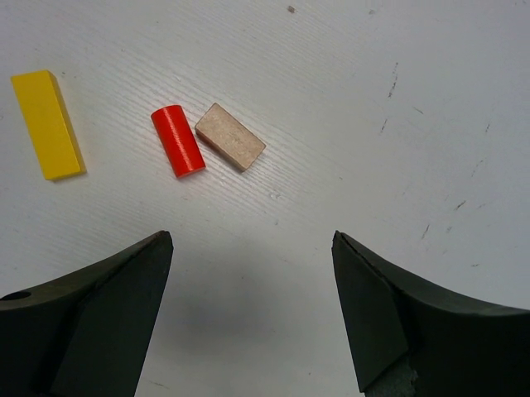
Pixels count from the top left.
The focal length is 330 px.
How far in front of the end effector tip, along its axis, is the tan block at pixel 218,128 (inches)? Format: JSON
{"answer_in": 4.4}
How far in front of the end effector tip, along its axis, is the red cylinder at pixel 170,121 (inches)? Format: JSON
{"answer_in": 4.4}
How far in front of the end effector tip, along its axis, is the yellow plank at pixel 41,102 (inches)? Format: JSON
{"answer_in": 4.6}
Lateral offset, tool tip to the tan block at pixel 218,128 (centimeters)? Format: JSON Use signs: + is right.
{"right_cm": -2.9}
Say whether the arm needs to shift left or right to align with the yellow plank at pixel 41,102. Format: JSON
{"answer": "left"}
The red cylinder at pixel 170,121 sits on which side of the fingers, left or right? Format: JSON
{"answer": "left"}
